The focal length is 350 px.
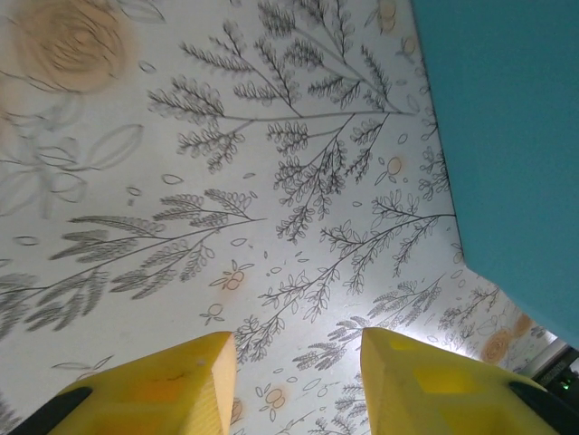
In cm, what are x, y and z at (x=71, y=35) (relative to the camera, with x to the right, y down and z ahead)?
(-6.3, -5.2, 10.0)

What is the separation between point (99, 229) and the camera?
0.386ft

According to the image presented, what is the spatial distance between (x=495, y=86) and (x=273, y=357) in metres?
0.152

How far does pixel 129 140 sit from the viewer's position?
11.5cm

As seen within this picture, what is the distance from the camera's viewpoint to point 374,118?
0.530ft

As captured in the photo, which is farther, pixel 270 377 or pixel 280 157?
pixel 270 377

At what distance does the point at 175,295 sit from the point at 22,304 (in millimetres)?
49

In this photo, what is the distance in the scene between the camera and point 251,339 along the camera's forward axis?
0.161 meters

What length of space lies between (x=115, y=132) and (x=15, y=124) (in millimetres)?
26

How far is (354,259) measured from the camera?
0.590ft

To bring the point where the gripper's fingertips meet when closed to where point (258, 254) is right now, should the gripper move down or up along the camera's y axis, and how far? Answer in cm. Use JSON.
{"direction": "up", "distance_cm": 1.9}

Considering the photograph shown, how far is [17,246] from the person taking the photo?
0.108 metres

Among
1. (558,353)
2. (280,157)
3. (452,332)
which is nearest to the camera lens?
(280,157)

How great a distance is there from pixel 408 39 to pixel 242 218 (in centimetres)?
11.1

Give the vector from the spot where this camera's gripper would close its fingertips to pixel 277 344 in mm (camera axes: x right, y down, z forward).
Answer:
(-9, 27, 76)

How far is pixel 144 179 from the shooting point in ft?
0.395

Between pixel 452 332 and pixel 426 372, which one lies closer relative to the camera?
pixel 426 372

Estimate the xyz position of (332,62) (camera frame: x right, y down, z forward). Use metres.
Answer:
(0.016, -0.064, 0.143)

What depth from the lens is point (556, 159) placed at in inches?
4.92

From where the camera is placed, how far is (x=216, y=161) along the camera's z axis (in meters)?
0.131

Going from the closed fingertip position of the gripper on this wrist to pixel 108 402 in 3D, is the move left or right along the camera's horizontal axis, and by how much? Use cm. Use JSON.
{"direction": "left", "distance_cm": 3.4}

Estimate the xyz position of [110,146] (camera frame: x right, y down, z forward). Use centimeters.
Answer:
(-5.8, -2.3, 11.3)

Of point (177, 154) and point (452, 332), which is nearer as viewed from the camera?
point (177, 154)

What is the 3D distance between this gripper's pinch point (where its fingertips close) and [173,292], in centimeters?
6.5

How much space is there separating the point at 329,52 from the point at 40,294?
137 millimetres

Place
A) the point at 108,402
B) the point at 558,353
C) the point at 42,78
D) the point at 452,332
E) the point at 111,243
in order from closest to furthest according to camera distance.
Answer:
the point at 108,402 → the point at 42,78 → the point at 111,243 → the point at 452,332 → the point at 558,353

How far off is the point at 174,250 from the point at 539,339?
35.5cm
